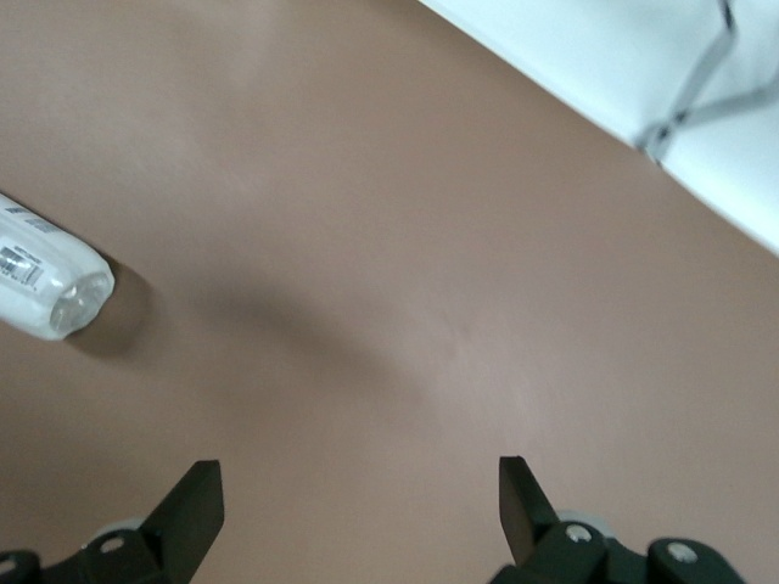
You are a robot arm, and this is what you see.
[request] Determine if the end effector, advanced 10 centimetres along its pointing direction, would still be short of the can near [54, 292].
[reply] Yep
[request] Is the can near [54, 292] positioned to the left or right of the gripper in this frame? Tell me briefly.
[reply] Easy: left.
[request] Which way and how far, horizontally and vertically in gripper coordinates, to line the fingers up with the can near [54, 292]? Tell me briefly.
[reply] Shift 21.8 centimetres to the left and 4.3 centimetres up.
